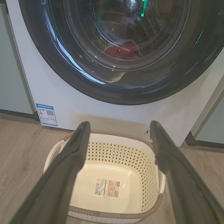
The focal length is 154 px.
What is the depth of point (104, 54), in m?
0.451
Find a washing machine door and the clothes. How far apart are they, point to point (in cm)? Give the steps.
Washing machine door: pixel (129, 92), depth ≈ 46.3 cm
Clothes: pixel (123, 49), depth ≈ 43.6 cm
Difference in the image plane ≈ 11.9 cm
Depth difference = 46.3 − 43.6 = 2.7 cm
Total distance = √(difference in the image plane² + depth difference²) = √(11.9² + 2.7²) = 12.2 cm
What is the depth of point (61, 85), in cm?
51.4
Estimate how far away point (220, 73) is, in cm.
43.2
